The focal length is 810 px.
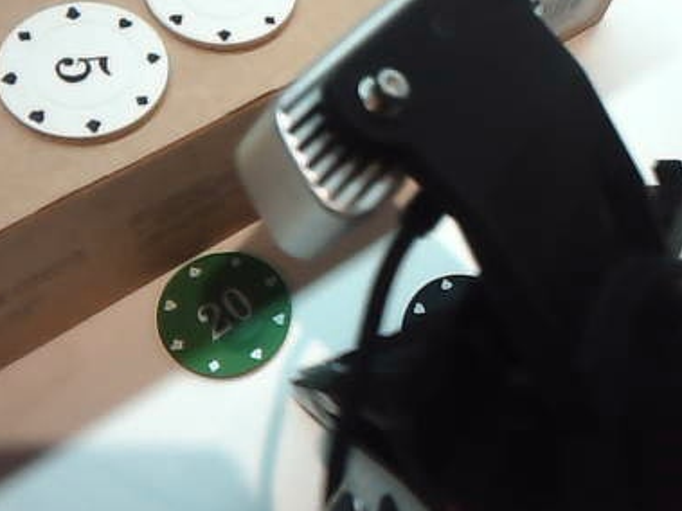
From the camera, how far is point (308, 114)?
0.407 ft

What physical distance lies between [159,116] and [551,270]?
0.110m

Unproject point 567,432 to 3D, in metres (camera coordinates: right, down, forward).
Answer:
(0.040, 0.032, 0.144)

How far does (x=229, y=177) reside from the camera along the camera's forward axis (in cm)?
22.9

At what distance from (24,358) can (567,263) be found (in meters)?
0.169

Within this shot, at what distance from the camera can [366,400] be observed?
0.653 feet

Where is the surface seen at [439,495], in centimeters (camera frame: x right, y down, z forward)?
(1.9, 4.5, 15.7)

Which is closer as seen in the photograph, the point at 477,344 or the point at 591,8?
the point at 477,344

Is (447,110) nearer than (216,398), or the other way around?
(447,110)

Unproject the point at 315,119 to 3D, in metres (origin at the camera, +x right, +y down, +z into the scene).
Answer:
(-0.004, -0.021, 0.124)

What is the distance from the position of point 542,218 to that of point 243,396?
13.7 cm

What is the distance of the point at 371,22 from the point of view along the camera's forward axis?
127 mm

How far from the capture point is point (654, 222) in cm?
15.2

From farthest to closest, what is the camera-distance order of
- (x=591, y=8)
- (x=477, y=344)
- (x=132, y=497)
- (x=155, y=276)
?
(x=591, y=8)
(x=155, y=276)
(x=132, y=497)
(x=477, y=344)

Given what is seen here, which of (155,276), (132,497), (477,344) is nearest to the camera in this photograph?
(477,344)

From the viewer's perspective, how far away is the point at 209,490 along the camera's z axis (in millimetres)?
235

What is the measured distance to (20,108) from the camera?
19.6 centimetres

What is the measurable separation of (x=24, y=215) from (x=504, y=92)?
0.372ft

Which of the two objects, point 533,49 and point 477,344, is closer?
point 533,49

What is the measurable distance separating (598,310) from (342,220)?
5.0cm

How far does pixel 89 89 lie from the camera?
199 mm

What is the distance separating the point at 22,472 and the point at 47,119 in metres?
0.098

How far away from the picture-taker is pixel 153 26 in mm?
209
